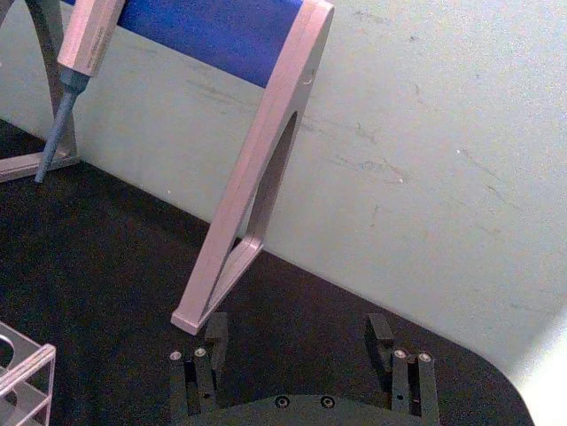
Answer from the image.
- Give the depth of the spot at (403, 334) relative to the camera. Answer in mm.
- 400 millimetres
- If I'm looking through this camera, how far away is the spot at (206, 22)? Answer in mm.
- 265 millimetres
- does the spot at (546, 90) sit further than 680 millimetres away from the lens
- no
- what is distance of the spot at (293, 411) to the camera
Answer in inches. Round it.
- 4 inches
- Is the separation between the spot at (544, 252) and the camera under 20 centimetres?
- no
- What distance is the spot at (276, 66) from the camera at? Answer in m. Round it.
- 0.25 metres
